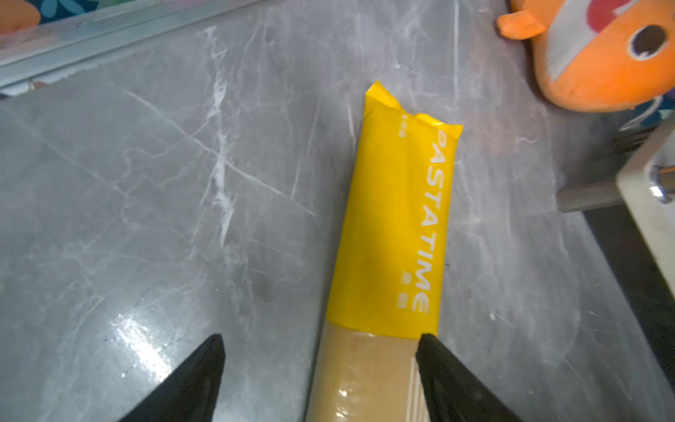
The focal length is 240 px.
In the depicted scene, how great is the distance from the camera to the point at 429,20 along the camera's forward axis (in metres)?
0.228

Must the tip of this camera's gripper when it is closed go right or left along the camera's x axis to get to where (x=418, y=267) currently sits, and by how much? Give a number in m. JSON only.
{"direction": "right", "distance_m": 0.062}

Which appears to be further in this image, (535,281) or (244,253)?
(535,281)

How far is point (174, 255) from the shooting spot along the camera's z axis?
0.439ft

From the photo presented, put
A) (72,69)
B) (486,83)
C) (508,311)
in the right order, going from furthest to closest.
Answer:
(486,83) → (508,311) → (72,69)

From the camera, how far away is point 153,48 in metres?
0.147

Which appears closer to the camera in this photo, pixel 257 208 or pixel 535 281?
pixel 257 208

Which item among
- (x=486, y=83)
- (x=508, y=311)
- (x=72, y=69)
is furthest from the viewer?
(x=486, y=83)

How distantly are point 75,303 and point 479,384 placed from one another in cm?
17.8

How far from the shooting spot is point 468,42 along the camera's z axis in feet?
0.789

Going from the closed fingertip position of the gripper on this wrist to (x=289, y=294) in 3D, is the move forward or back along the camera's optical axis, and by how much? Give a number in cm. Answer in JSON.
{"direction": "forward", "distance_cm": 5.6}

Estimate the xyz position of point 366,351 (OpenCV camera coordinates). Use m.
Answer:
(0.025, 0.076, 0.137)

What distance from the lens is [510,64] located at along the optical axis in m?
0.257

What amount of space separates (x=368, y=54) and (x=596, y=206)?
25.9 cm

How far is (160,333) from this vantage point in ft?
0.414

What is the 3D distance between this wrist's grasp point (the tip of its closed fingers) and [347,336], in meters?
0.048

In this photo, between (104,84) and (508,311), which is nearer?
(104,84)

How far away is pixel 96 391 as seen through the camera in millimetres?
115

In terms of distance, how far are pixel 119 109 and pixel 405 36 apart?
22.9cm

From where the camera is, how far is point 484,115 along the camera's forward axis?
23.2 centimetres

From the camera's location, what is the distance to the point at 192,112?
0.148 meters

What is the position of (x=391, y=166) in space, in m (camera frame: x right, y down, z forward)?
(0.045, -0.029, 0.156)

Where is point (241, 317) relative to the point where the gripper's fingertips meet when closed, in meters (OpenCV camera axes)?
(-0.048, 0.007, 0.045)

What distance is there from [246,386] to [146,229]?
101mm

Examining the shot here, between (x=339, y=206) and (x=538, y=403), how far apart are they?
235mm

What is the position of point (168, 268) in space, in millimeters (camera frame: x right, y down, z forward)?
(-87, 29, 132)

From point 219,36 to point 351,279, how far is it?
17.7 cm
